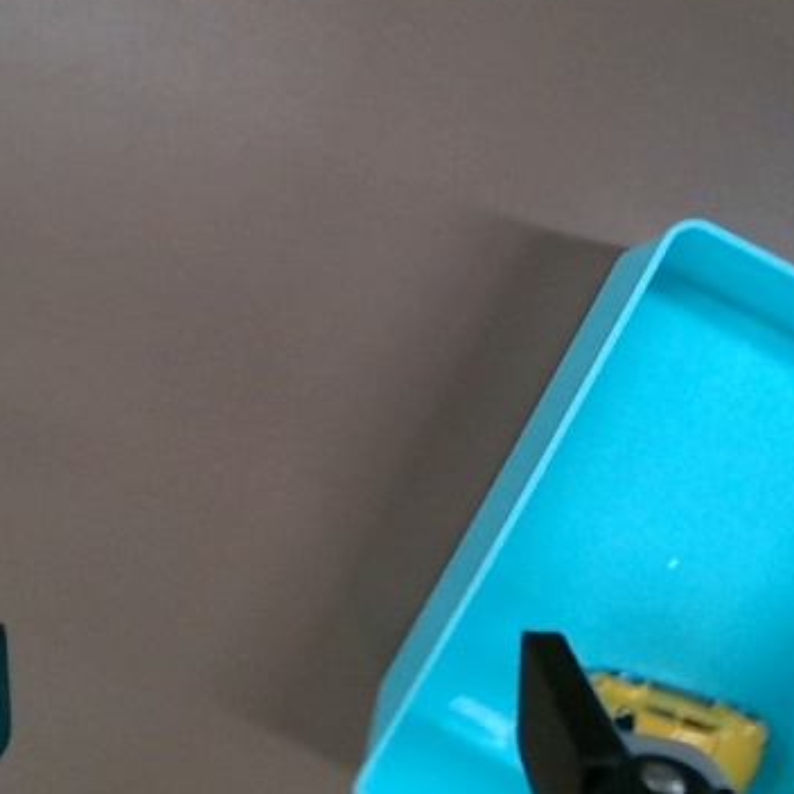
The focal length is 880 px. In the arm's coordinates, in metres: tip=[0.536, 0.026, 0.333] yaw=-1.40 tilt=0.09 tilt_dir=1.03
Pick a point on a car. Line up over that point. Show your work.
Car: pixel (686, 718)
Where the gripper would land: (346, 404)
Error right in the image ~ 0.184 m
Error up in the image ~ -0.170 m
Image right, in the arm's axes = (cos(yaw), sin(yaw)) = (cos(-1.40), sin(-1.40)) = (0.170, -0.985)
Image up, in the arm's axes = (-sin(yaw), cos(yaw)) = (0.985, 0.170)
Move = error right * image right + error up * image up = 0.184 * (0.170, -0.985) + (-0.170) * (0.985, 0.170) = (-0.136, -0.210) m
Goal = tip + move = (0.536, 0.026) + (-0.136, -0.210) = (0.400, -0.184) m
Length of the move = sqrt((-0.136)**2 + (-0.210)**2) = 0.250 m
Lined up already (within 0.02 m)? 0.250 >= 0.02, so no
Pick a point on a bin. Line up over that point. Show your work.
Bin: pixel (774, 465)
Where the gripper would land: (346, 404)
Error right in the image ~ 0.237 m
Error up in the image ~ -0.036 m
Image right, in the arm's axes = (cos(yaw), sin(yaw)) = (cos(-1.40), sin(-1.40)) = (0.170, -0.985)
Image up, in the arm's axes = (-sin(yaw), cos(yaw)) = (0.985, 0.170)
Move = error right * image right + error up * image up = 0.237 * (0.170, -0.985) + (-0.036) * (0.985, 0.170) = (0.005, -0.240) m
Goal = tip + move = (0.536, 0.026) + (0.005, -0.240) = (0.541, -0.214) m
Length of the move = sqrt(0.005**2 + (-0.240)**2) = 0.240 m
Lined up already (within 0.02 m)? 0.240 >= 0.02, so no
